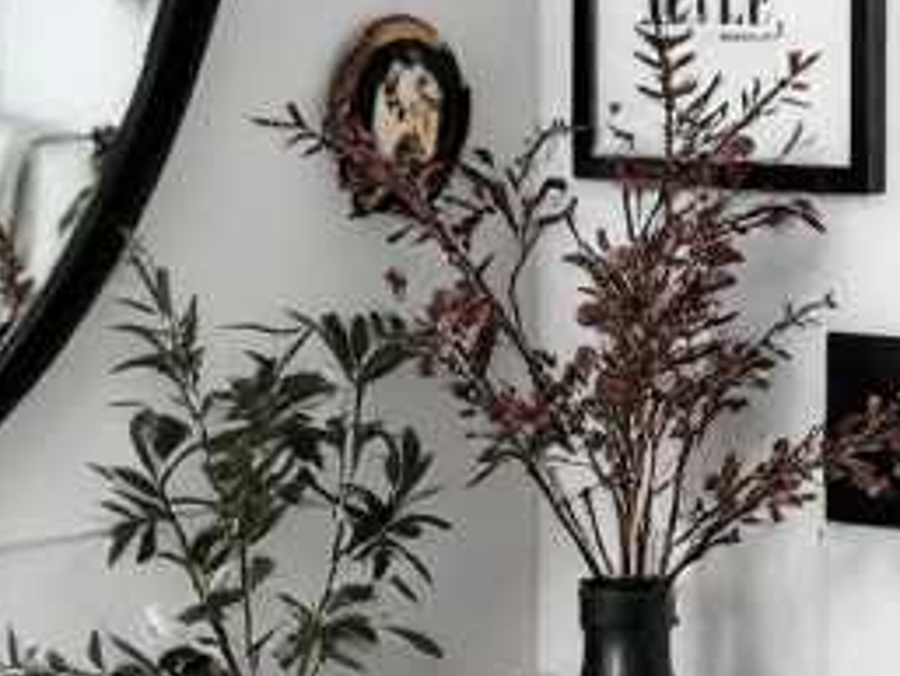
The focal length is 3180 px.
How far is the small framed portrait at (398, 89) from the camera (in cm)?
207.8
